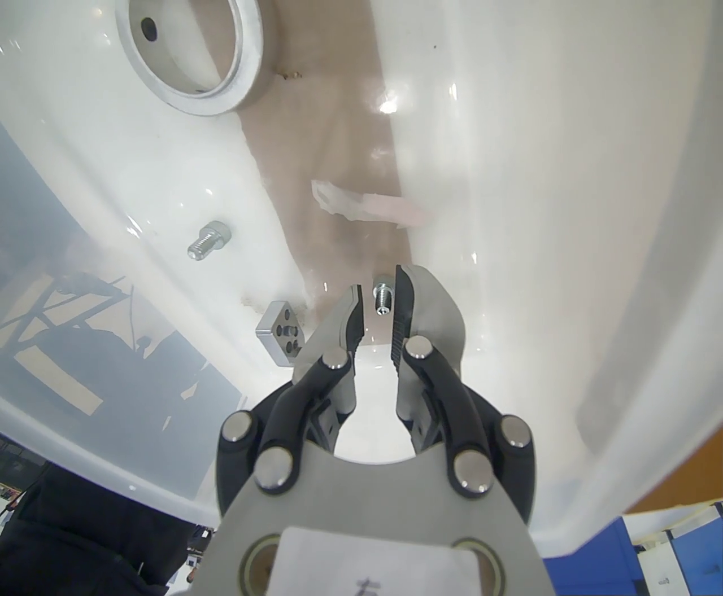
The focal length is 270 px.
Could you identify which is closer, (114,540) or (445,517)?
(445,517)

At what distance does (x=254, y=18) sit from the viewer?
0.071 m

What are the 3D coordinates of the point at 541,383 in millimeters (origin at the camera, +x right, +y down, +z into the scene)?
(127, 74, 202)

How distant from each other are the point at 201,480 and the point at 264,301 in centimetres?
11.7

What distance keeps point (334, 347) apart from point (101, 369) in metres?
0.154

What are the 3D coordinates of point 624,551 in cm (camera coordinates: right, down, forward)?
(61.8, 66.0, 58.7)

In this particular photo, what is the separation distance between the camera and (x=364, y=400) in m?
0.231

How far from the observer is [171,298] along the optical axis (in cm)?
17.0

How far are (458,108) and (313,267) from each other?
0.096 metres

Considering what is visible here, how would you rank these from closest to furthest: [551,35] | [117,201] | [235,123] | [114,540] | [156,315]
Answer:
1. [551,35]
2. [235,123]
3. [117,201]
4. [156,315]
5. [114,540]

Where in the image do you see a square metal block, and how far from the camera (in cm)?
(282, 332), 15.3 cm

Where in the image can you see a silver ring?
(249,73)

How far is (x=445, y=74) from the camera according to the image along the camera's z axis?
91 mm

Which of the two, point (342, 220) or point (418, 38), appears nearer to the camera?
point (418, 38)

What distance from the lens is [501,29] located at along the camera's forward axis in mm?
82

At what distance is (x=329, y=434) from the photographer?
0.081 m

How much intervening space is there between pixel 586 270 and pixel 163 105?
0.208 meters

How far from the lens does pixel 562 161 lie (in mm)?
106

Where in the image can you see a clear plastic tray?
(566, 168)

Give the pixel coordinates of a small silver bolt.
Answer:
[383,296]

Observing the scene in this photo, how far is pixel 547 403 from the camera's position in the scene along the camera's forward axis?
0.222 m
